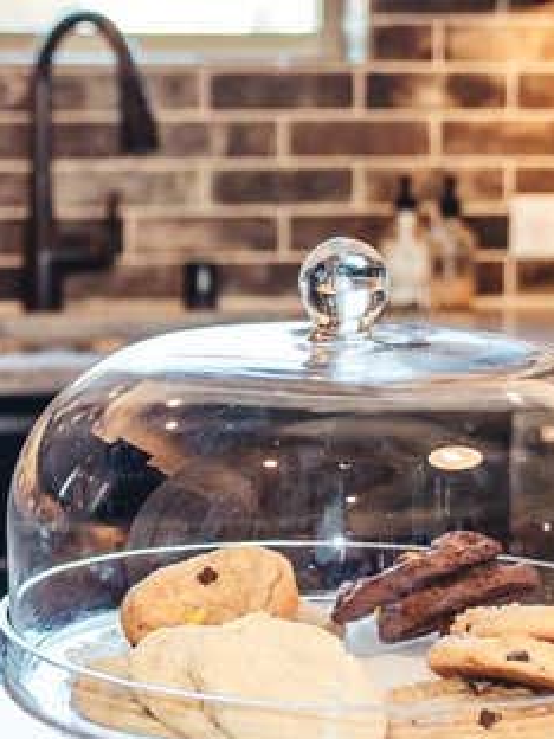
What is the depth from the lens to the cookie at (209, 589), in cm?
112.3
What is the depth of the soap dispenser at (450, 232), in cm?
333.0
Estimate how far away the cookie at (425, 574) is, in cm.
109.6
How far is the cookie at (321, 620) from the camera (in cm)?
113.3
